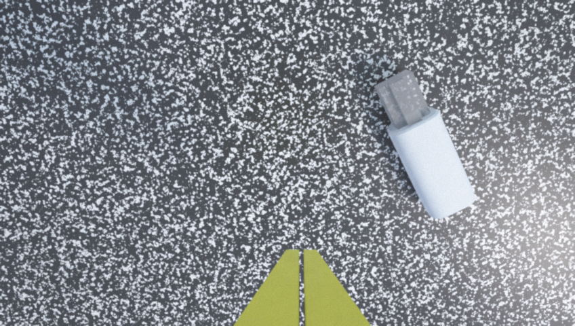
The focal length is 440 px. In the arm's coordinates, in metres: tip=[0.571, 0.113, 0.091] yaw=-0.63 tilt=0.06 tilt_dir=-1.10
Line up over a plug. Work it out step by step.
Plug: pixel (424, 147)
Spot straight below the gripper: (295, 198)
Offset right in the picture ≈ 0.041 m
Offset up in the picture ≈ 0.021 m
Picture right, in the arm's axes = (cos(yaw), sin(yaw)) = (cos(-0.63), sin(-0.63)) = (0.808, -0.589)
Picture up, in the arm's axes = (-sin(yaw), cos(yaw)) = (0.589, 0.808)
Move = offset right × picture right + offset up × picture up = 0.041 × (0.808, -0.589) + 0.021 × (0.589, 0.808) = (0.045, -0.007) m
Goal = tip + move = (0.571, 0.113) + (0.045, -0.007) = (0.616, 0.106) m
Distance to move = √(0.045² + (-0.007)²) = 0.046 m
Lined up already (within 0.02 m)? 0.046 ≥ 0.02, so no
